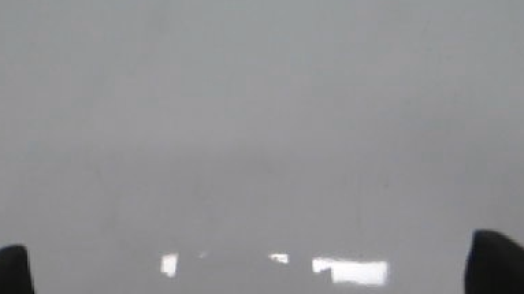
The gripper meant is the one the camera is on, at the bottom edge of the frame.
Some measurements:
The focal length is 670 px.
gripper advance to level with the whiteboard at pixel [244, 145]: 223 millimetres
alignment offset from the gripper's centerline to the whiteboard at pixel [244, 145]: 1 millimetre left and 72 millimetres down
